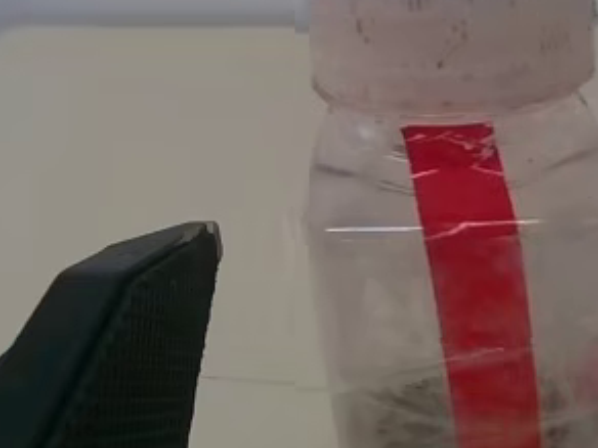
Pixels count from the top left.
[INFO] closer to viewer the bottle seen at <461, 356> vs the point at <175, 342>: The point at <175, 342>
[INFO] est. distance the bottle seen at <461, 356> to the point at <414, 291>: 0.5 inches
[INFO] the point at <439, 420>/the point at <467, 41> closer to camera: The point at <467, 41>
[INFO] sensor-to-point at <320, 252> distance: 4.3 inches
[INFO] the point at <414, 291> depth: 4.0 inches
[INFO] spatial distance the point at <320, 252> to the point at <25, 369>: 1.9 inches
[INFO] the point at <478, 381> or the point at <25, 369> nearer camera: The point at <25, 369>
